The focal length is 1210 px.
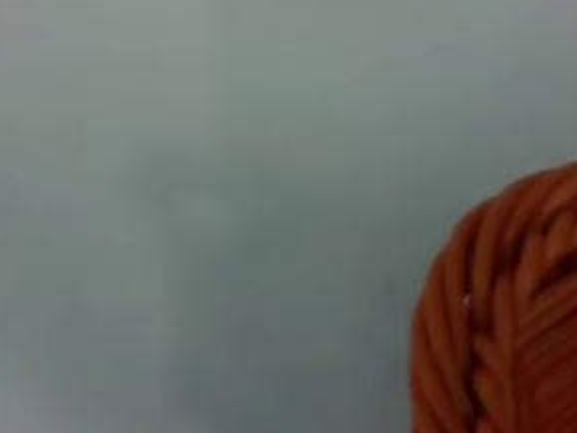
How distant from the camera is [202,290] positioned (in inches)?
11.77

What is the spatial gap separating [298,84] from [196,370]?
83 mm

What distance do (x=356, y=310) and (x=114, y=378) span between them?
0.06 metres

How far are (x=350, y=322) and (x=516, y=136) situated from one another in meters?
0.07

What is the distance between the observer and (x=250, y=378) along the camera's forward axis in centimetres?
29.0

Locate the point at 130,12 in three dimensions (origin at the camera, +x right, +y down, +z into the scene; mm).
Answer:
(-44, -56, 335)

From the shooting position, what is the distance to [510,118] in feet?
1.05

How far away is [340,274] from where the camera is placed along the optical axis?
0.30 m

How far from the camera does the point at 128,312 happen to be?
0.30 meters

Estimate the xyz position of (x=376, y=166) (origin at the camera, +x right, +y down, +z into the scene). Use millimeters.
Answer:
(22, -13, 314)

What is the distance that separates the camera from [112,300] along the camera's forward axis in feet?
0.98

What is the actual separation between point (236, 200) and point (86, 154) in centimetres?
4.2

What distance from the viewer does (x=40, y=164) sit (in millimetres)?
315

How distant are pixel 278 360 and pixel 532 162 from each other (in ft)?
0.27

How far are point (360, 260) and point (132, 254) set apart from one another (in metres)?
0.06

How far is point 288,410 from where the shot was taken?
0.29 meters

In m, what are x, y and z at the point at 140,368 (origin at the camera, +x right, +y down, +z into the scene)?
(-0.035, 0.037, 0.290)

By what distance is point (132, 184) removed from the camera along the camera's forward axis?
1.023 ft
